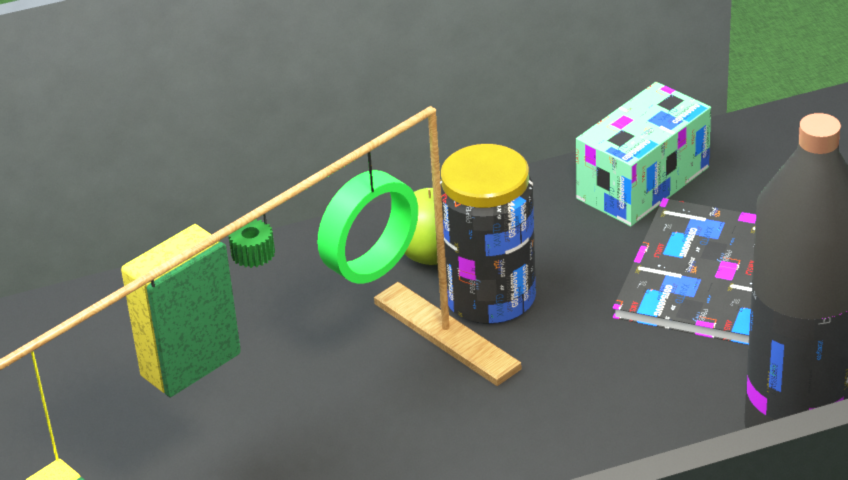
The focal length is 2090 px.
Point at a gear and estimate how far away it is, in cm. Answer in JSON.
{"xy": [252, 244], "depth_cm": 162.0}
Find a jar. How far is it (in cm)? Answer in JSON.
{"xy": [488, 233], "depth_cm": 181.7}
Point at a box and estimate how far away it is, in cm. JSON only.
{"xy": [643, 153], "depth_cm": 195.3}
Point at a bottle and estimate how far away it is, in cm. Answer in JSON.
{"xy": [800, 281], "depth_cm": 161.7}
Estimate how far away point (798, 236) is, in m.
1.593
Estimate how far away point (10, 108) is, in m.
2.219
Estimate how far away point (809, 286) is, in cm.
161.8
